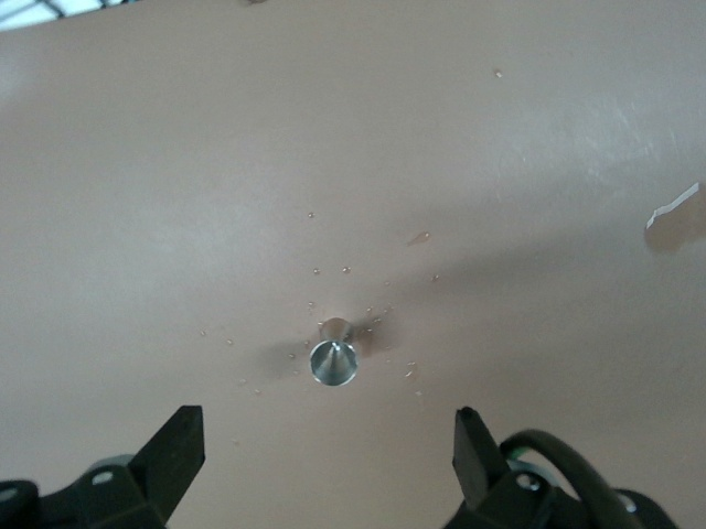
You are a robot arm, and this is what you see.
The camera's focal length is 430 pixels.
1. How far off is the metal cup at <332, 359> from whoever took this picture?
In this image, the depth of the metal cup at <332, 359> is roughly 43.9 centimetres.
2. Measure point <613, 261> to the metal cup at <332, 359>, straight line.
Going straight from point <613, 261> to the metal cup at <332, 359> covers 38.4 centimetres.
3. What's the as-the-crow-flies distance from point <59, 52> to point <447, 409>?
In the real scene, point <59, 52> and point <447, 409> are separated by 64.5 centimetres, point to point.
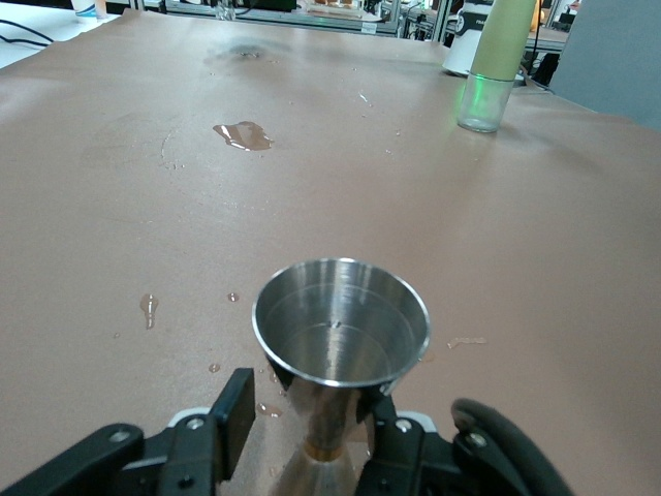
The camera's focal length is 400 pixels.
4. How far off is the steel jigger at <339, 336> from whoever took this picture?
In this image, the depth of the steel jigger at <339, 336> is roughly 14.0 centimetres.
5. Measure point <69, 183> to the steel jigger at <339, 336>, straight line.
Going straight from point <69, 183> to the steel jigger at <339, 336> covers 36.6 centimetres.
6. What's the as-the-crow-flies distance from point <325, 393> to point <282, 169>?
In the real scene, point <325, 393> and point <282, 169> are separated by 38.4 centimetres, point to point.
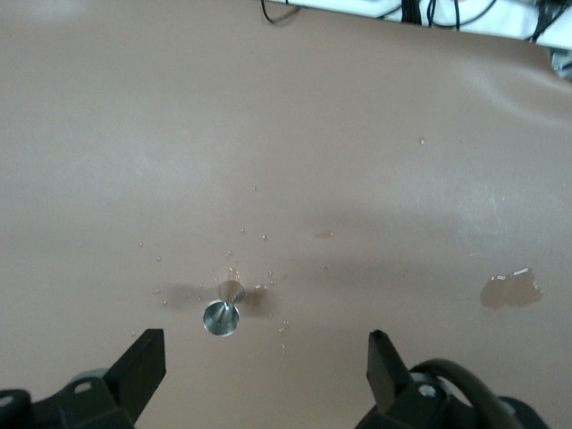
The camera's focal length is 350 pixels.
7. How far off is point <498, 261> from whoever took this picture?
In this image, the depth of point <498, 261> is roughly 59.2 centimetres.
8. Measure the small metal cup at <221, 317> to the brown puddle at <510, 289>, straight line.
Going straight from the small metal cup at <221, 317> to the brown puddle at <510, 289> covers 49.6 centimetres.
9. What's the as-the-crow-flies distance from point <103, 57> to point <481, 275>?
In the real scene, point <103, 57> and point <481, 275> are separated by 70.9 centimetres, point to point.
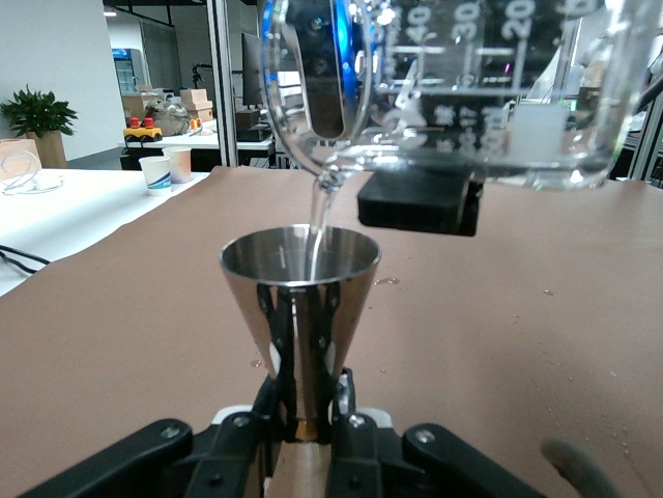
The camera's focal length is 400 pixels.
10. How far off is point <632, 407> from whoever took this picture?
In this image, the depth of point <632, 407> is roughly 32.7 centimetres.
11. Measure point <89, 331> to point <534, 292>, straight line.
Going straight from point <89, 331> to point <534, 292> covers 52.0 centimetres.
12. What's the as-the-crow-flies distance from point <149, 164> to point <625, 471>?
In the real scene, point <149, 164> and point <625, 471> are separated by 98.5 centimetres, point to point.
